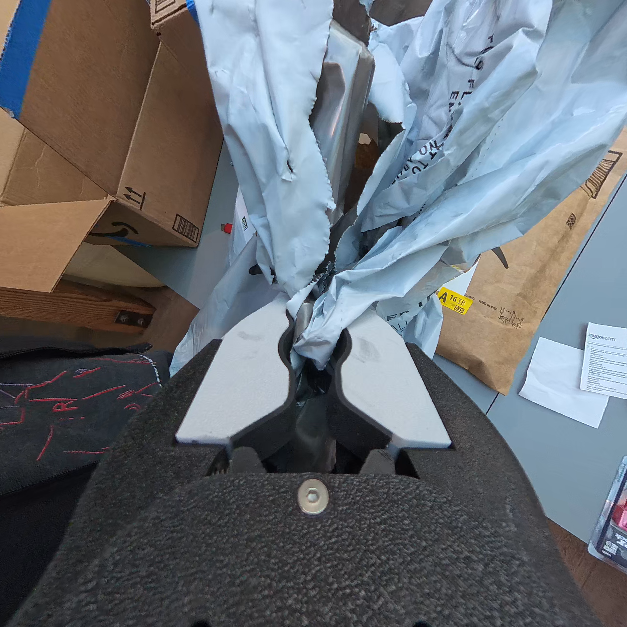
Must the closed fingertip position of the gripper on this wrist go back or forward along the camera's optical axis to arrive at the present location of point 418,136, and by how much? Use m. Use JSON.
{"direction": "back", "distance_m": 0.040}

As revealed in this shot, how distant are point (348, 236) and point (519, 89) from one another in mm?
71

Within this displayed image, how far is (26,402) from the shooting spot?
19.1 centimetres

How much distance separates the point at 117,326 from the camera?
150.5 centimetres

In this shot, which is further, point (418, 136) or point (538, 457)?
point (538, 457)

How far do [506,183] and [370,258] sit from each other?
5.5 cm

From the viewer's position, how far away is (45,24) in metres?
0.334

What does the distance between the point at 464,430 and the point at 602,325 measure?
1.680 ft

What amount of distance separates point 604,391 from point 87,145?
864mm

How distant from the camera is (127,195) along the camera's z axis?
19.72 inches

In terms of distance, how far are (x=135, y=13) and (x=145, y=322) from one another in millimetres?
1501

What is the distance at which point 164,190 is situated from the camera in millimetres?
573

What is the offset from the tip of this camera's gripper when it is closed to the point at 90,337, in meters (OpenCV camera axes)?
(-1.541, 0.175, 1.673)

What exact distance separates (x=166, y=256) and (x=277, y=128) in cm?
74.5

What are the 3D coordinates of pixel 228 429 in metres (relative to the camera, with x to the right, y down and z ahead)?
(-0.021, 0.029, 0.065)

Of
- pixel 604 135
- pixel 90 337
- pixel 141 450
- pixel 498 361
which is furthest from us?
pixel 90 337

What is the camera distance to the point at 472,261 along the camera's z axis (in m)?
0.119

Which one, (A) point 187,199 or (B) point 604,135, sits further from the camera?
(A) point 187,199

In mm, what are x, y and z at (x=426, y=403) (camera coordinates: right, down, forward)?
(31, 25, 73)

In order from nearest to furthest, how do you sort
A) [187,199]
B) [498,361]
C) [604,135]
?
[604,135] < [498,361] < [187,199]

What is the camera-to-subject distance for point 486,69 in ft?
0.286

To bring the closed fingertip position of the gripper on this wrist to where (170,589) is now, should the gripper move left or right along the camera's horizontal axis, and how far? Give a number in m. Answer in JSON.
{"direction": "left", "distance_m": 0.021}

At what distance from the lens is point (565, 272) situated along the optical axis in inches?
16.39

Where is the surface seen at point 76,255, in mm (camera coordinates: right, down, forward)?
(-991, -241, 1099)

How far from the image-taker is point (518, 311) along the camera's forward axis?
0.394 metres

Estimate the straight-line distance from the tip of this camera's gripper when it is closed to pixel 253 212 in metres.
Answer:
0.056

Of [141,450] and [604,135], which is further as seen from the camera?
[604,135]
